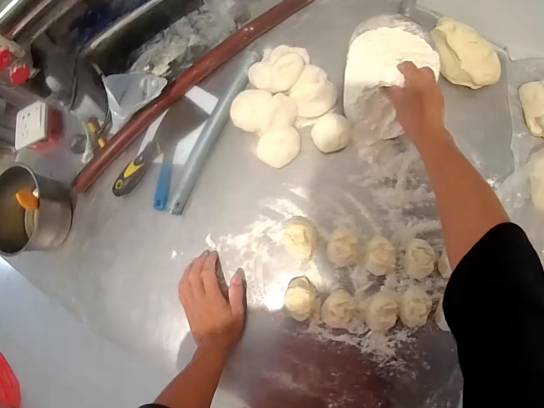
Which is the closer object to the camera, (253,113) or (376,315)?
(376,315)

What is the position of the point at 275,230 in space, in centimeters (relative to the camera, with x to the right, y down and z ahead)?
(0.6, 3.9, 50.8)

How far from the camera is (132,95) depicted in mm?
557

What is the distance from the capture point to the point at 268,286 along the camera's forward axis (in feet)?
1.66

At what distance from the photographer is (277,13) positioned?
539 mm

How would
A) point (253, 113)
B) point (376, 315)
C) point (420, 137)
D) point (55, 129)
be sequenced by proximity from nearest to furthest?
point (420, 137) < point (376, 315) < point (253, 113) < point (55, 129)

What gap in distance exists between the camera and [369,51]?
479 millimetres

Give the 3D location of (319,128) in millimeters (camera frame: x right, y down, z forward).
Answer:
(71, -115, 509)

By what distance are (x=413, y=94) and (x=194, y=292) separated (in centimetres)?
40.5

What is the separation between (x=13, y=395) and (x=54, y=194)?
169.9cm

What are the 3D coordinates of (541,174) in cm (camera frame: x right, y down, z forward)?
(45.1, -5.9, 44.6)

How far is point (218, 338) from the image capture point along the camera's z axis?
0.45 metres

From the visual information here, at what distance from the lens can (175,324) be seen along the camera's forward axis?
51.0cm

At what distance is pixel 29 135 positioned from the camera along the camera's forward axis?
52.6 cm

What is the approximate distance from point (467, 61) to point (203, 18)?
477 millimetres

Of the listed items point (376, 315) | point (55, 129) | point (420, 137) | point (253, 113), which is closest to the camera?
point (420, 137)

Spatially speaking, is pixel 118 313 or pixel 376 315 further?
pixel 118 313

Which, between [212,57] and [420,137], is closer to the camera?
[420,137]

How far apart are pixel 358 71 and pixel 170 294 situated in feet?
1.47

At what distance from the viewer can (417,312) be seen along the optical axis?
44.5cm

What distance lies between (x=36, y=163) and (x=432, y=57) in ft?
2.45

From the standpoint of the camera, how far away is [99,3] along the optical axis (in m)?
0.43

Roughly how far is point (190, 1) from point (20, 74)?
1.343ft
